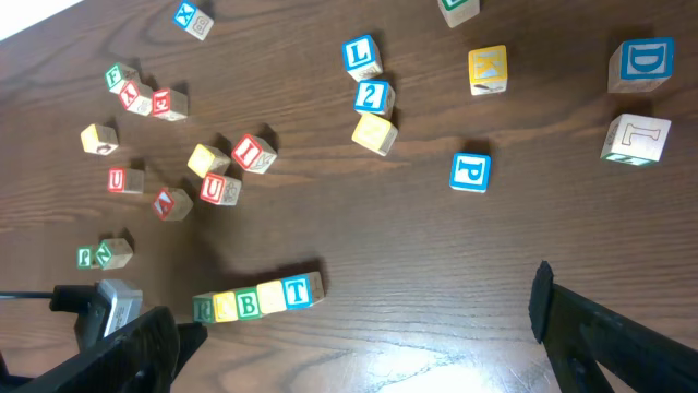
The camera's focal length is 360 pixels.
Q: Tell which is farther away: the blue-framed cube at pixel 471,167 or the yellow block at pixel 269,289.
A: The yellow block.
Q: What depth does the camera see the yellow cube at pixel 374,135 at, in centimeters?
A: 33.2 centimetres.
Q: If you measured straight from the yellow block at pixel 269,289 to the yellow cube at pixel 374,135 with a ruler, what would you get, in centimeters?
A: 18.7 centimetres.
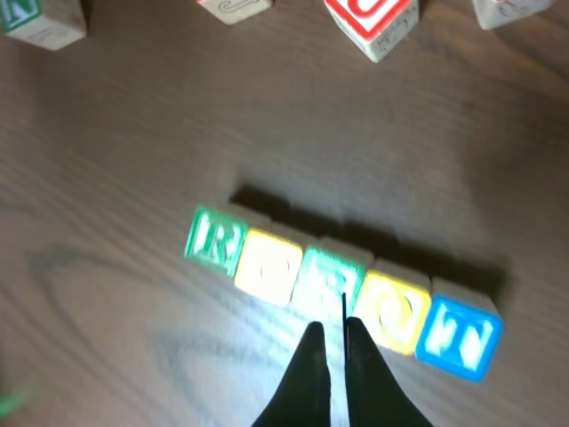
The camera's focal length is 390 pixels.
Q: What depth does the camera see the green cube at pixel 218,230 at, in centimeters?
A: 19.0 centimetres.
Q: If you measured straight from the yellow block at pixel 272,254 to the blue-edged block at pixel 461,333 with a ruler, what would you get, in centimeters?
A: 9.1 centimetres.
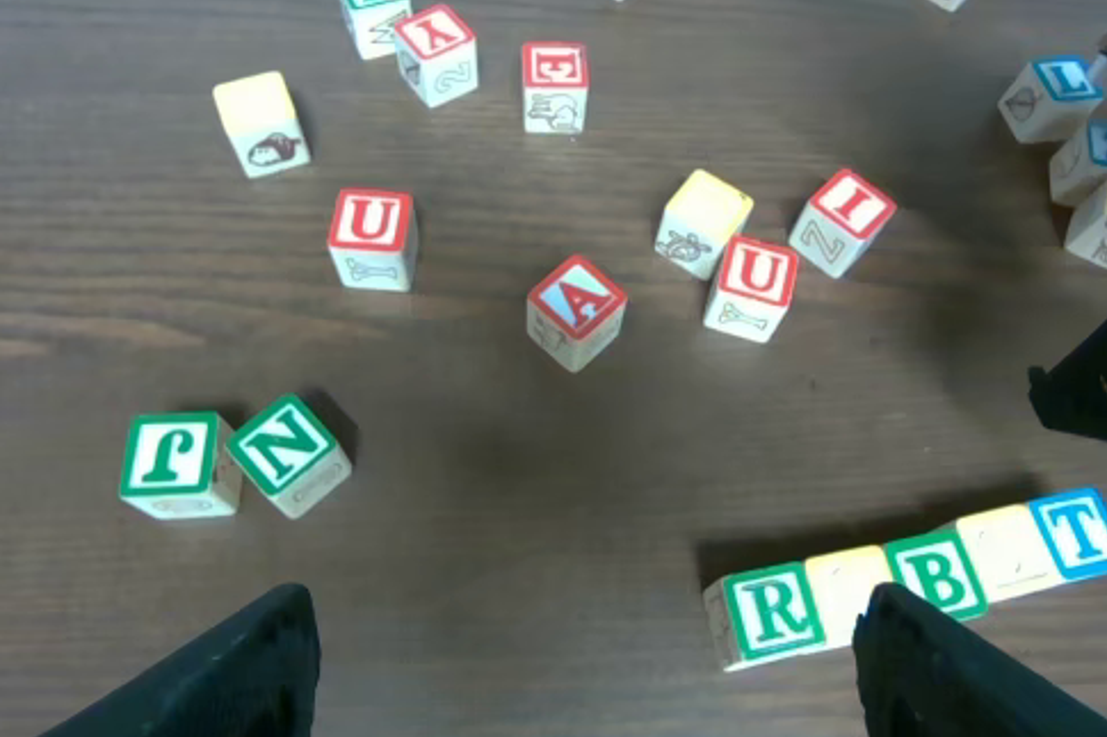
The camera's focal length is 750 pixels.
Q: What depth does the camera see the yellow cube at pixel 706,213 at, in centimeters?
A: 31.7 centimetres.
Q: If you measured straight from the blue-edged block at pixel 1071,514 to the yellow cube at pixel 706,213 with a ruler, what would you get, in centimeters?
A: 18.1 centimetres.
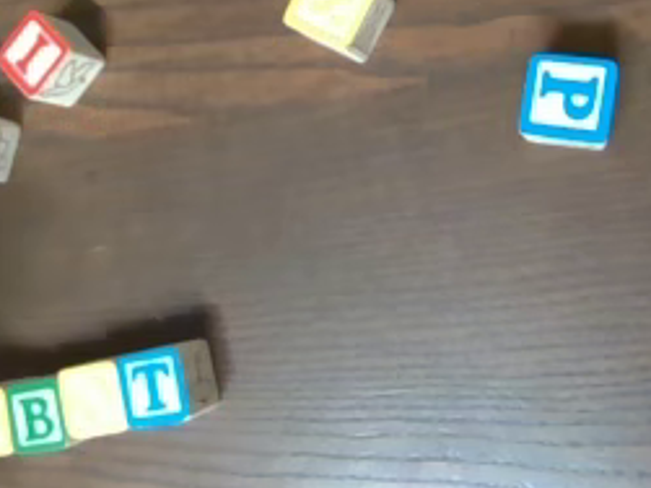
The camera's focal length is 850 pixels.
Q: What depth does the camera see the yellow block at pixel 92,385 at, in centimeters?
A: 36.0 centimetres.
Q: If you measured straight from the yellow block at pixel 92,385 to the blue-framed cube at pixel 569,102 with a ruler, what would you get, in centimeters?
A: 22.4 centimetres.
